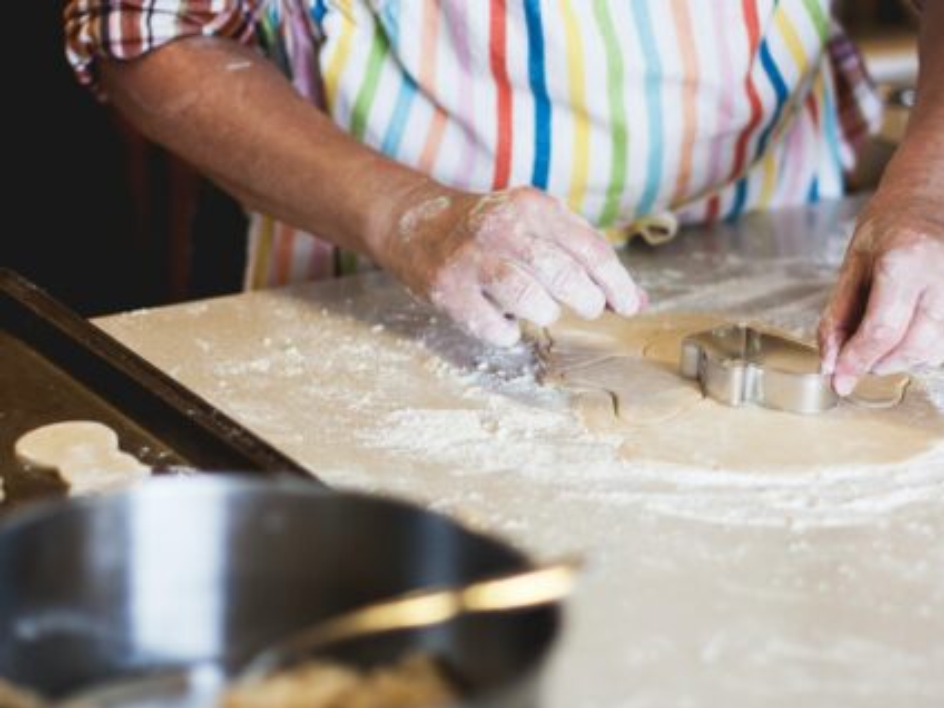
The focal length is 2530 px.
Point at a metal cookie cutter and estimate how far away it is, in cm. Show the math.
Location: (758, 370)
Endpoints: (684, 350), (838, 397)
Size in the image = √((838 - 684)² + (397 - 350)²) = 161 px
Actual size ≈ 9.0 cm
Distance = focal length × actual size / size in the image = 2530 × 9.0 / 161 = 141.4 cm
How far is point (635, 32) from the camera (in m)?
1.59
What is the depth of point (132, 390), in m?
1.36
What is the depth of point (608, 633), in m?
1.17
